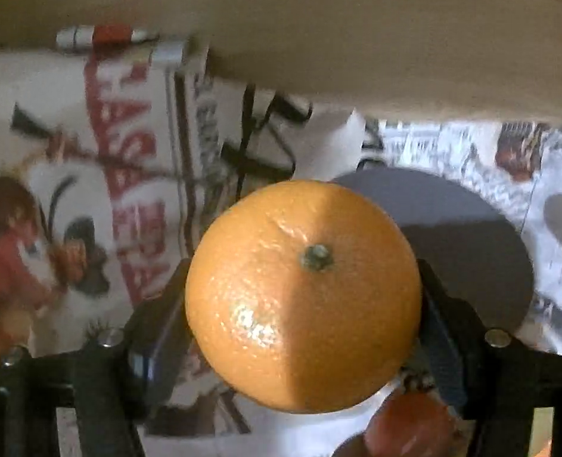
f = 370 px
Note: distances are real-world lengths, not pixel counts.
A straight line from the point at (392, 76) to the point at (97, 123) would be 0.274 meters long.
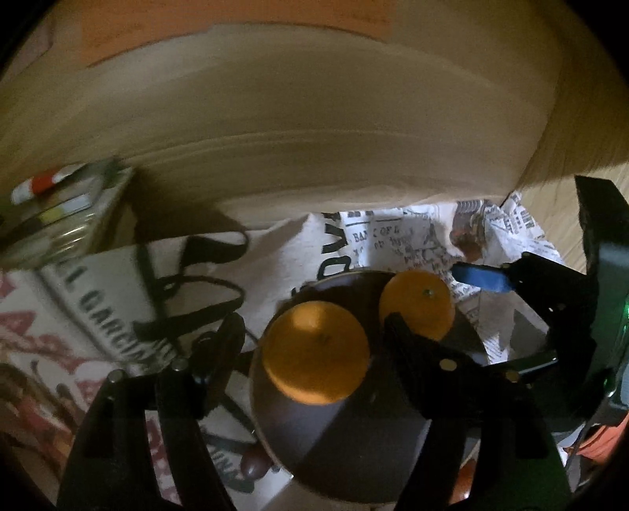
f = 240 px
A straight line from the point at (231, 420) to the point at (477, 122) would be 0.354 meters long.
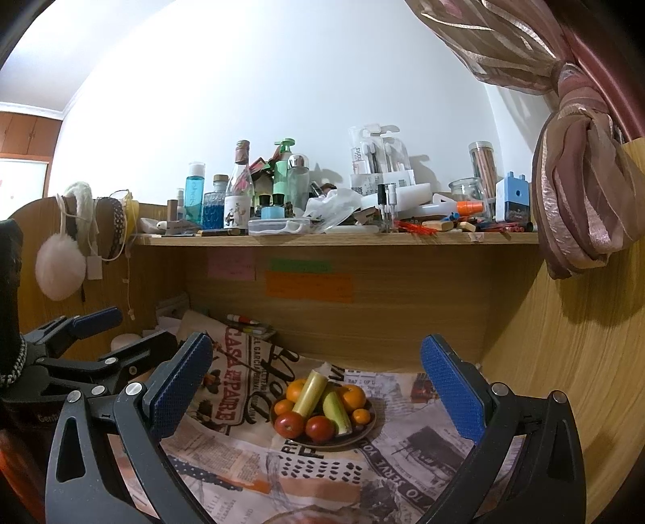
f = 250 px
A straight line from the point at (233, 318) to the point at (371, 256) would be 0.368 meters long.
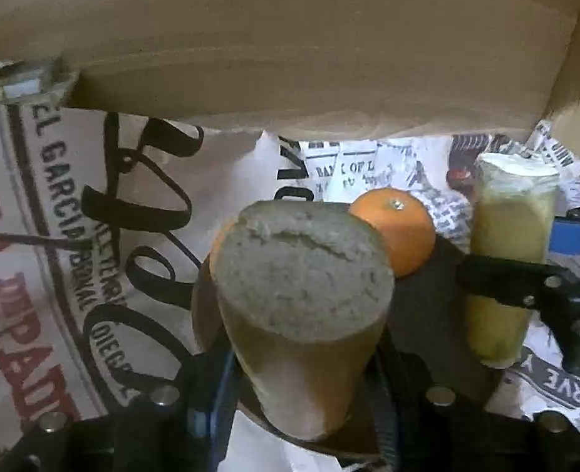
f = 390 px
A straight line from the point at (35, 82) to the point at (126, 286) would be 0.137 meters long.
